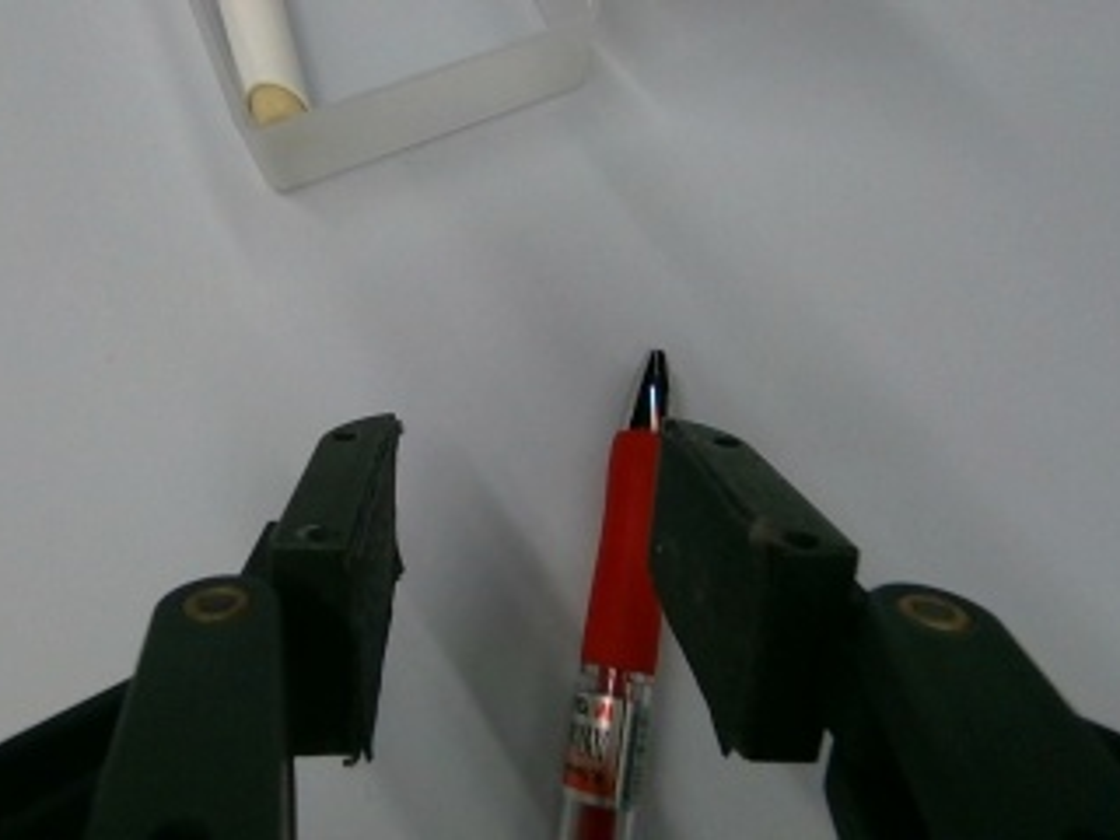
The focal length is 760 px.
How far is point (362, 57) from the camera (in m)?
0.163
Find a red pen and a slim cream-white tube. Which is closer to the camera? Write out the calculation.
Red pen: pixel (603, 743), depth ≈ 11.5 cm
Slim cream-white tube: pixel (274, 103), depth ≈ 14.6 cm
Comparison: 11.5 < 14.6
Closer to the camera: red pen
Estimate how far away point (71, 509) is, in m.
0.138
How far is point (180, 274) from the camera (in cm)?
15.0
